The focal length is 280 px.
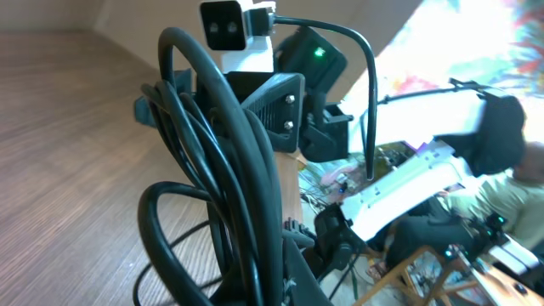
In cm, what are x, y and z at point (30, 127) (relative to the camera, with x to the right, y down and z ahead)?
(-38.4, -4.2, 43.2)

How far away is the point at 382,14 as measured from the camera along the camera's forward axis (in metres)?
0.79

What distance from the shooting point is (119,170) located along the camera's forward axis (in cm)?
47.5

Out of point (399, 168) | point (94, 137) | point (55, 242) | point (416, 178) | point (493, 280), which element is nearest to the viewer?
point (55, 242)

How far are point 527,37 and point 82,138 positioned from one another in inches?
139.18

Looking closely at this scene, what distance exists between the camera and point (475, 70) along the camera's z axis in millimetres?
2672

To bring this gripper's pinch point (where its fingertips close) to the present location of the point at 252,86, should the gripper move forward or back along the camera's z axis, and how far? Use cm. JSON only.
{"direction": "forward", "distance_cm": 14.3}

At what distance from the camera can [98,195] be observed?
41.1 centimetres

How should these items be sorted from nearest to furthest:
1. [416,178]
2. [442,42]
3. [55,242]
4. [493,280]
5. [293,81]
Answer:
[293,81], [55,242], [416,178], [493,280], [442,42]

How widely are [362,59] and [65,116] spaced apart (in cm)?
76.0

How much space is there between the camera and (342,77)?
0.85 m

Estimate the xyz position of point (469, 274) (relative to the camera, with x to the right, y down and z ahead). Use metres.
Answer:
(1.024, 0.630, 1.419)

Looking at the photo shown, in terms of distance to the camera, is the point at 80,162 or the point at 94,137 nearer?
the point at 80,162

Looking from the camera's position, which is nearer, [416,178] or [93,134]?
[416,178]

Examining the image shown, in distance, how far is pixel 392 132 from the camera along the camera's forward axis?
363 millimetres

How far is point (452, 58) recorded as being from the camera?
2.63 meters

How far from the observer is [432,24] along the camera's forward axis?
2.50 meters

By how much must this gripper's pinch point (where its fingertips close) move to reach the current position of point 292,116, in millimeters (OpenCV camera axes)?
(17, -63, 127)

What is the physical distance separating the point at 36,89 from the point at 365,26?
80.5 cm

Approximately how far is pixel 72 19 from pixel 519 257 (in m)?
2.17

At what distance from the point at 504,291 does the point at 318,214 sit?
1.57 m

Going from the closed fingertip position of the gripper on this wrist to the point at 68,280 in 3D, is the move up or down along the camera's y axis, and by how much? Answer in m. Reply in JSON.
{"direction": "down", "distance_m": 0.108}

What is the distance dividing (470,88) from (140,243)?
0.50 meters

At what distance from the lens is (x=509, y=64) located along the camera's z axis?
8.638 ft

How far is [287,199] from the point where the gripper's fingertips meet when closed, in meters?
0.66

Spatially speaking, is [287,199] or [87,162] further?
[287,199]

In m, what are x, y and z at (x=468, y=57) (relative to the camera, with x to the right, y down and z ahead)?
(1.883, -0.928, 2.621)
